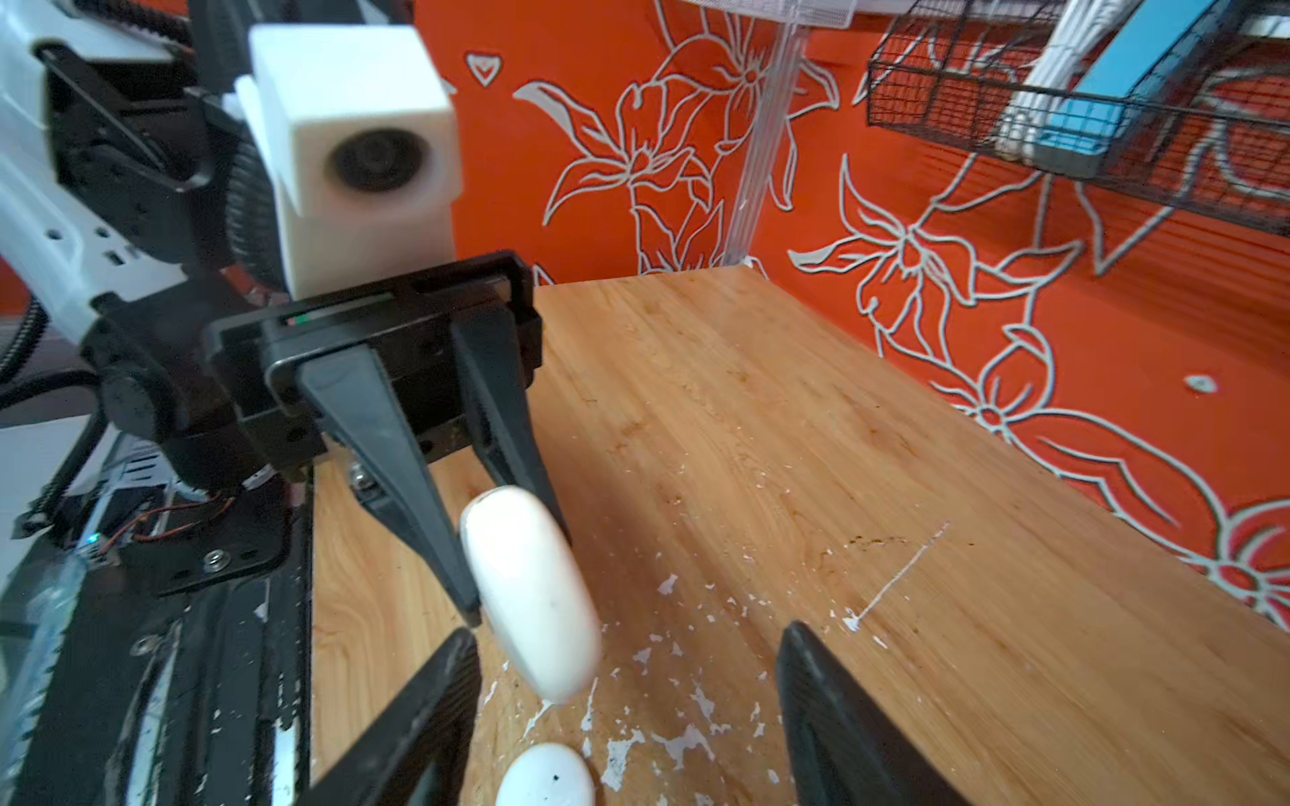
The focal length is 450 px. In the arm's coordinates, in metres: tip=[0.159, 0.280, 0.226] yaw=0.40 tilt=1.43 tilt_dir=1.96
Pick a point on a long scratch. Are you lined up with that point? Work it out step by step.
Long scratch: at (929, 544)
Where the gripper would land, going straight down: below the picture
Offset right in the picture ≈ 0.302 m
Offset up in the picture ≈ 0.211 m
Picture right, in the arm's axes = (cos(yaw), sin(yaw)) = (cos(0.40), sin(0.40)) = (0.921, 0.389)
Picture up, in the arm's axes = (-sin(yaw), cos(yaw)) = (-0.389, 0.921)
Move = offset right × picture right + offset up × picture up = 0.302 × (0.921, 0.389) + 0.211 × (-0.389, 0.921) = (0.196, 0.312) m
New position = tip + move = (0.159, 0.280) + (0.196, 0.312) = (0.355, 0.592) m
Distance to move = √(0.196² + 0.312²) = 0.368 m
Lined up (within 0.02 m)? 0.368 ≥ 0.02, so no
